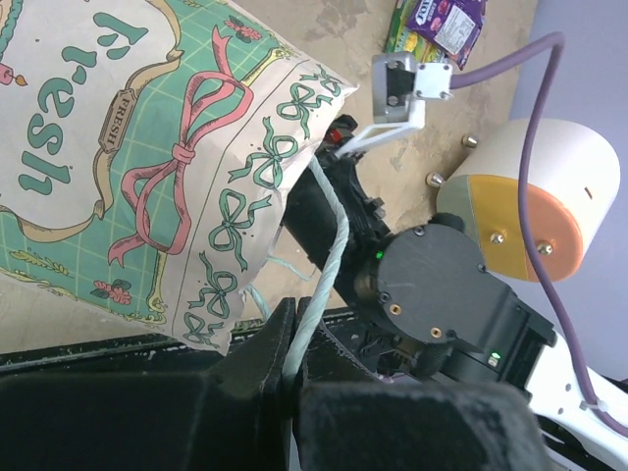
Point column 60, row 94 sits 13.5 centimetres from the camera.
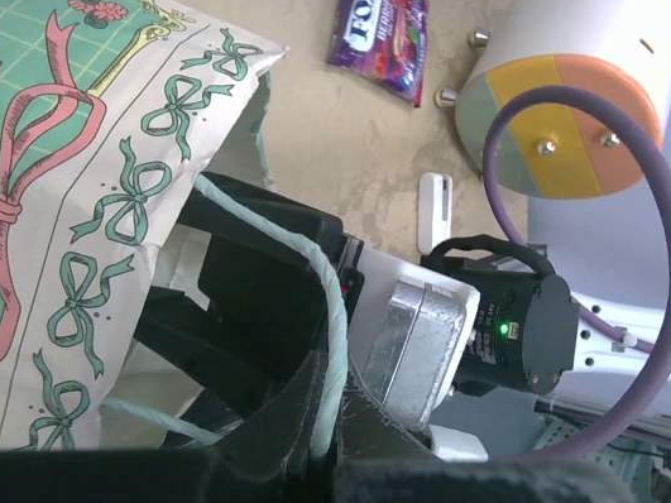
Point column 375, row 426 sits 8.5 centimetres from the camera.
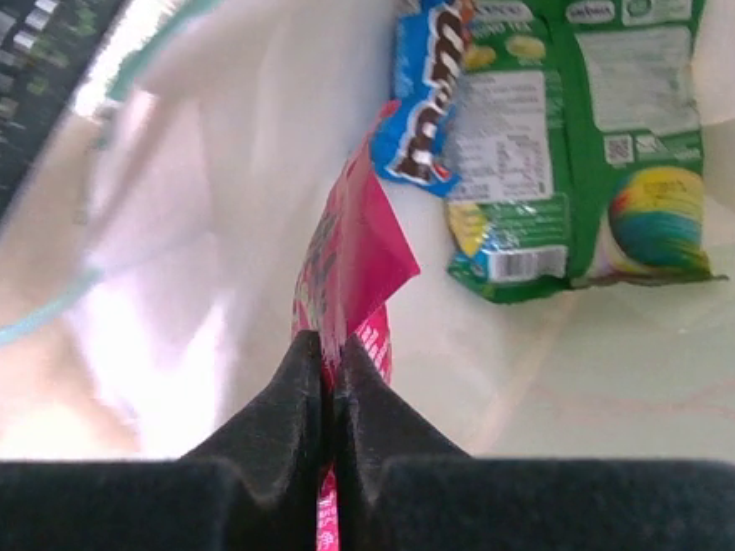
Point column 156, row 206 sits 24.6 centimetres from the camera.
